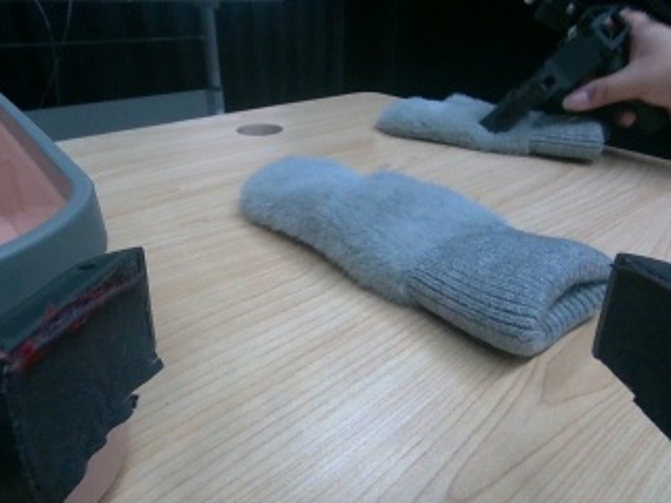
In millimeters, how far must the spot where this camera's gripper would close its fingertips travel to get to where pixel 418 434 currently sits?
80

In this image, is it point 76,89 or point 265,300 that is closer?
point 265,300

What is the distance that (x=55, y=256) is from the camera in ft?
0.31

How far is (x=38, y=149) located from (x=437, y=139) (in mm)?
381

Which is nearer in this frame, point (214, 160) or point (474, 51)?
point (214, 160)

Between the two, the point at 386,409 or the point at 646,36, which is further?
the point at 646,36

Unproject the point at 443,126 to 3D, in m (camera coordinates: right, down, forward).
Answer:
(0.106, -0.123, 0.450)

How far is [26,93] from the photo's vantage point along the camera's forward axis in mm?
1532

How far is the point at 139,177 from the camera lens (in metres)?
0.37

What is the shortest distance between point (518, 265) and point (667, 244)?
0.16 metres

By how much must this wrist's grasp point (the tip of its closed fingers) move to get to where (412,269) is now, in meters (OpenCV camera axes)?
(0.027, 0.006, 0.104)

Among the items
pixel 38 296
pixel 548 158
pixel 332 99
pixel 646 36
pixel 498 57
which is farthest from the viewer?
pixel 498 57

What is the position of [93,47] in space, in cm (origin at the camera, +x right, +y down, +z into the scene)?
(-85.7, -72.3, 159.2)

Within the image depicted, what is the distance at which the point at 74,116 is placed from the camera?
1.57m

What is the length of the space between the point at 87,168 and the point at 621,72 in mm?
455

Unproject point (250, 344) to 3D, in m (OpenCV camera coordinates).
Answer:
(-0.037, 0.040, 0.196)

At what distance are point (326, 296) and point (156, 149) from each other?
0.950ft

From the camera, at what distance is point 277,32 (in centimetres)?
197.9

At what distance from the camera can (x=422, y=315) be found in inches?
8.57

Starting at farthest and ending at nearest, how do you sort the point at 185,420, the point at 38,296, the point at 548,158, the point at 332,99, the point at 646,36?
1. the point at 332,99
2. the point at 548,158
3. the point at 646,36
4. the point at 185,420
5. the point at 38,296

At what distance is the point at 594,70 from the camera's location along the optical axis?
390 millimetres

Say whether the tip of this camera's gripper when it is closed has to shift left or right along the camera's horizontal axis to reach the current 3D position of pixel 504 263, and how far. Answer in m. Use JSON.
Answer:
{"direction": "right", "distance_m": 0.062}

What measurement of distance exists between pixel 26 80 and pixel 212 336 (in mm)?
1758

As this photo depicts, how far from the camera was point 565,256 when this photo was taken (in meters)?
0.19

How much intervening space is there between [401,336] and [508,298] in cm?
5.0

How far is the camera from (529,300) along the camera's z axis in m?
0.17

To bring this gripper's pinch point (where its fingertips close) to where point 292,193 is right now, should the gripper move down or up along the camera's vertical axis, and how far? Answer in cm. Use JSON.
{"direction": "up", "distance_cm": 3.7}
